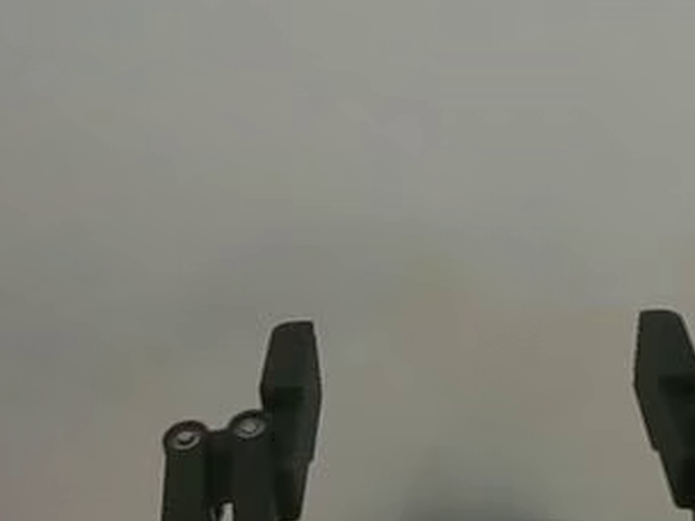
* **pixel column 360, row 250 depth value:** 26 centimeters
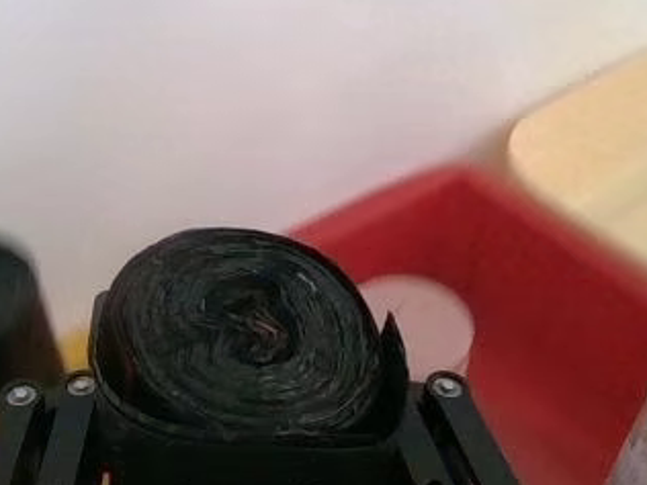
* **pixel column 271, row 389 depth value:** 13 centimeters
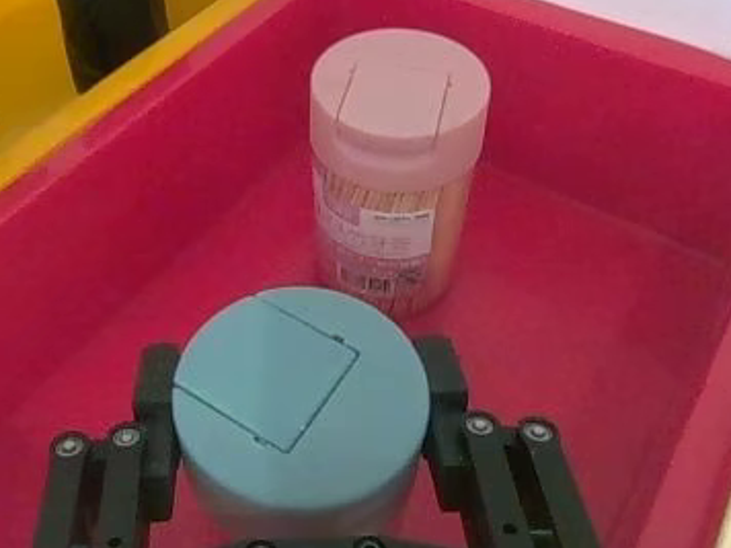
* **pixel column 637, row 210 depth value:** 29 centimeters
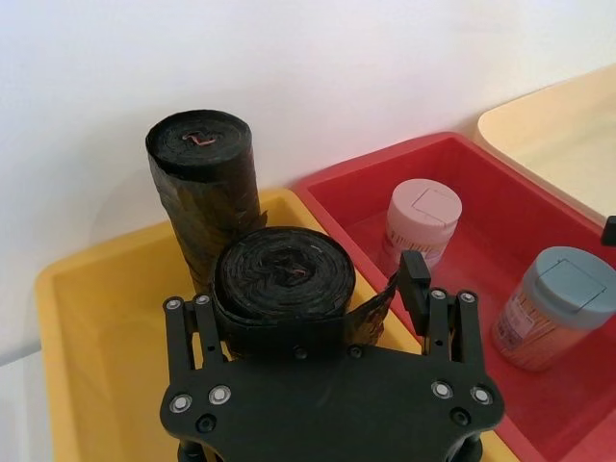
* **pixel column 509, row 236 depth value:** 34 centimeters
